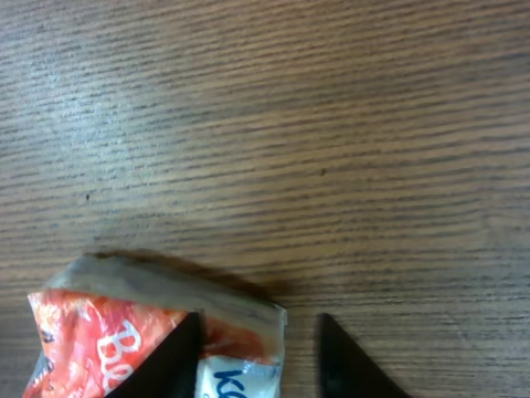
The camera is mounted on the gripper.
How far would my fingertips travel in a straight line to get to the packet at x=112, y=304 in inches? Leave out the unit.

1.6

